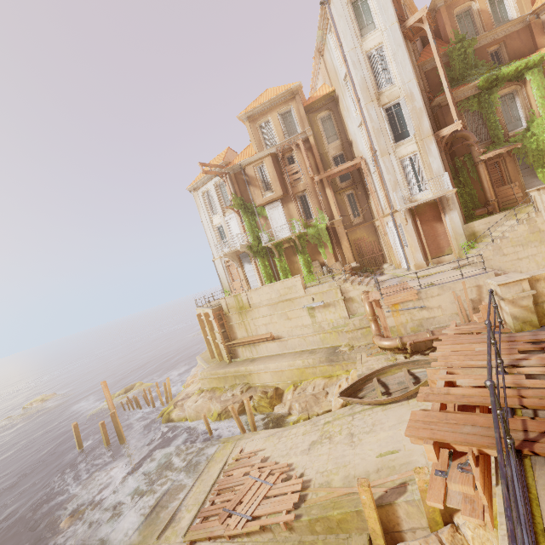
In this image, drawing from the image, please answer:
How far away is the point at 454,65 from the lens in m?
21.0

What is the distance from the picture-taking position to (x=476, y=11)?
2070 cm

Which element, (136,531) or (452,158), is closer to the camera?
(136,531)

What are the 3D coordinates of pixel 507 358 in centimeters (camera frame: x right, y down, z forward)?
(436, 159, 506)

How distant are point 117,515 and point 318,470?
11634 millimetres

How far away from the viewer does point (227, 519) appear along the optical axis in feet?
36.2

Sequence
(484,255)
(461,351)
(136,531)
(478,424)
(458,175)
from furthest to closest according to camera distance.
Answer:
(458,175)
(484,255)
(136,531)
(461,351)
(478,424)

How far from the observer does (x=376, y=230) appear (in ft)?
81.0

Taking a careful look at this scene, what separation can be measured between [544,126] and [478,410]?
927 inches

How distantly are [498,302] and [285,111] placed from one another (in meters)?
24.6

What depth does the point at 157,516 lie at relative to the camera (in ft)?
43.8

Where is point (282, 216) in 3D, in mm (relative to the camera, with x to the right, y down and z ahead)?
(934, -5322, 26000)

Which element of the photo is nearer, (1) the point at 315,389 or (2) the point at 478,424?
(2) the point at 478,424

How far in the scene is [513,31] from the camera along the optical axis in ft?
66.7

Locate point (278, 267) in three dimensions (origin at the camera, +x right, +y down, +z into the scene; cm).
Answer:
(62, -45, 2627)

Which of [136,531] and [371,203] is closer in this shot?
[136,531]

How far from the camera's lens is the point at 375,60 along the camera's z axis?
742 inches

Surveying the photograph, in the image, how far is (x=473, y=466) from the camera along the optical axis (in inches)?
137

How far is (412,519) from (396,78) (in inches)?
924

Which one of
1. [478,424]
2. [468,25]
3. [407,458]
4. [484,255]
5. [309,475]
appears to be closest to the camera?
[478,424]

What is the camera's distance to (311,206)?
83.1 feet

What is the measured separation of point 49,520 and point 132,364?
150 ft

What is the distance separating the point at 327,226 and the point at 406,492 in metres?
19.8
